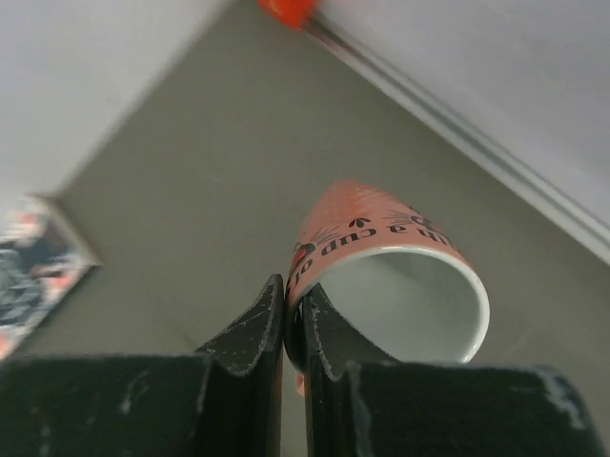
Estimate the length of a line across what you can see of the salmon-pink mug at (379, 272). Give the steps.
Actual size: about 5.9 cm
Edge pixels: (289, 277), (470, 267)
Size in the image = sqrt((470 - 289)^2 + (277 - 267)^2) = 181 px
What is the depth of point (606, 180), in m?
0.304
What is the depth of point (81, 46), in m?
0.395
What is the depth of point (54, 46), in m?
0.377
